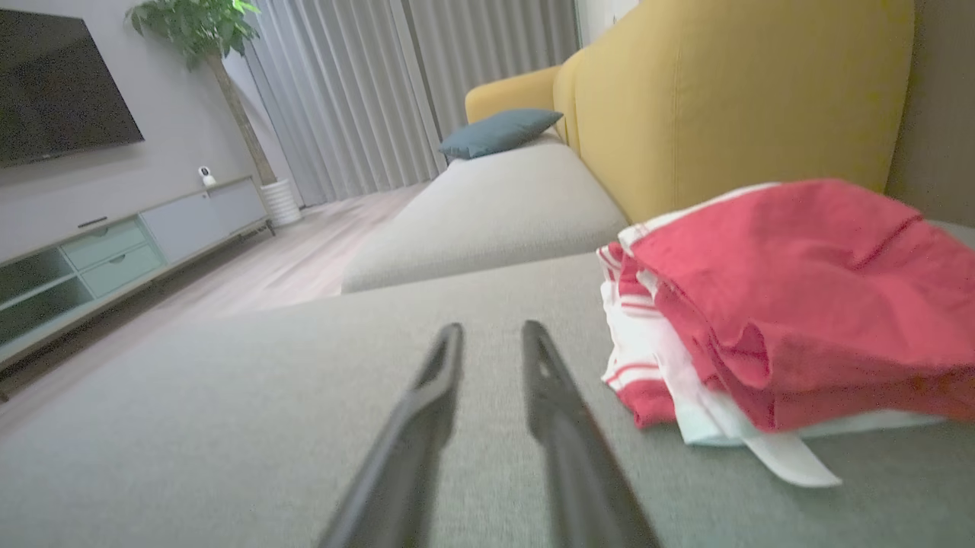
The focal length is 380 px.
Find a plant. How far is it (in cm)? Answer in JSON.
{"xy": [204, 27], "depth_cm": 257.2}
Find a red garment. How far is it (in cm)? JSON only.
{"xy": [817, 291], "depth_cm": 18.7}
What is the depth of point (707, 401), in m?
0.197
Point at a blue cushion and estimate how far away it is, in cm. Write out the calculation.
Location: (503, 132)
Edge pixels: (444, 153), (555, 111)
Size in the image = √((555 - 444)² + (153 - 111)²) = 119 px
True size ≈ 55.4 cm
Depth = focal length · true size / size in the image = 380 · 55.4 / 119 = 176.9 cm
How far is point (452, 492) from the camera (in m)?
0.202
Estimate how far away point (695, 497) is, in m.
0.173
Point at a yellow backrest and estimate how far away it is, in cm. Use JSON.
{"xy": [736, 93], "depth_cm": 44.9}
